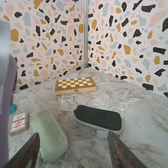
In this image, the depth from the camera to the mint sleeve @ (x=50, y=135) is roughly 11.3 in.
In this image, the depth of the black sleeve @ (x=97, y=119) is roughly 13.6 in.
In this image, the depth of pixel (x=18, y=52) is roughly 22.1 in.
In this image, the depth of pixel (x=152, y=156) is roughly 11.6 in.
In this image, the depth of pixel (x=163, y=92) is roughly 21.9 in.
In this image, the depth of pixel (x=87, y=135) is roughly 13.4 in.
